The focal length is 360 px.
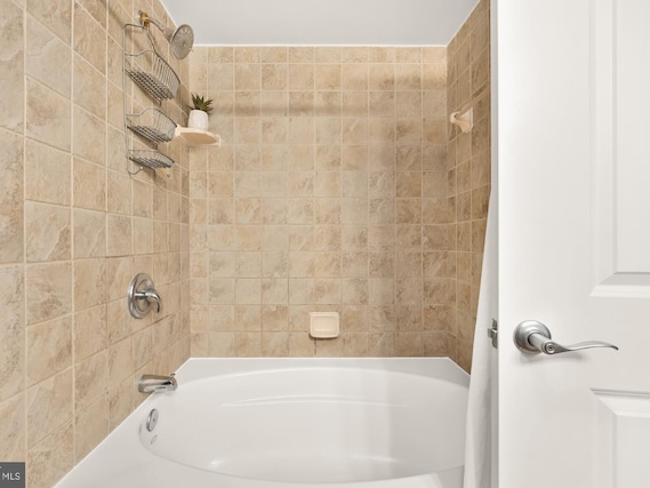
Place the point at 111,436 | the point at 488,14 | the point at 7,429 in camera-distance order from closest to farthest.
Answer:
the point at 7,429 → the point at 111,436 → the point at 488,14

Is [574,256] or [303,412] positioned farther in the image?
[303,412]

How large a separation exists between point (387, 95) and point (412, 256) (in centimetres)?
86

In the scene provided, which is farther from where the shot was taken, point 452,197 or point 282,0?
point 452,197

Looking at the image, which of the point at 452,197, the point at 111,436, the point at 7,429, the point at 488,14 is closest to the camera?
the point at 7,429

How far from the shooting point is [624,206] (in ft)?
2.45

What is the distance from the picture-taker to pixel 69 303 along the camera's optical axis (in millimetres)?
913

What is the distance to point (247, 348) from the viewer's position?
1905mm

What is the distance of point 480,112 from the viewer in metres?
1.55

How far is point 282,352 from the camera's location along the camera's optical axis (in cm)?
191

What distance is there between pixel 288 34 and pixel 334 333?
154 cm

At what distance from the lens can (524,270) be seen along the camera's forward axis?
744 millimetres

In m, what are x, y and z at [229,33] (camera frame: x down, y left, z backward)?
(-1.06, 0.48, -1.81)

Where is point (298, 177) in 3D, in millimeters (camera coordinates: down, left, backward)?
(-350, 142, -1915)

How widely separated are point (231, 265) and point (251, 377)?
0.57m

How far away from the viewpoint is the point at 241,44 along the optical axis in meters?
1.91

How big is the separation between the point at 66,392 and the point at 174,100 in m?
1.30

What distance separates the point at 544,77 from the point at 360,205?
122 cm

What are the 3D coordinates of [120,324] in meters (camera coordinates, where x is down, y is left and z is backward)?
(0.26, 0.67, -1.17)

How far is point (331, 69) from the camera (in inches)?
75.9

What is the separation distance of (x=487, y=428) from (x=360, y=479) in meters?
1.01

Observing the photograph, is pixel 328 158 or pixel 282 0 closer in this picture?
pixel 282 0

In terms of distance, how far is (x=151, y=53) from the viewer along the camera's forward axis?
140cm
